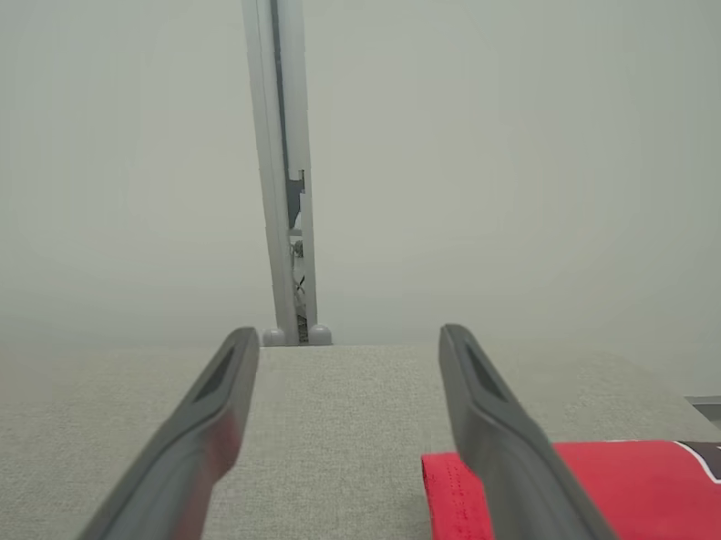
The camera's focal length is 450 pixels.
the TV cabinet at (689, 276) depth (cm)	can't see any TV cabinet
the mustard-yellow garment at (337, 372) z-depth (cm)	not in view
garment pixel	(635, 509)
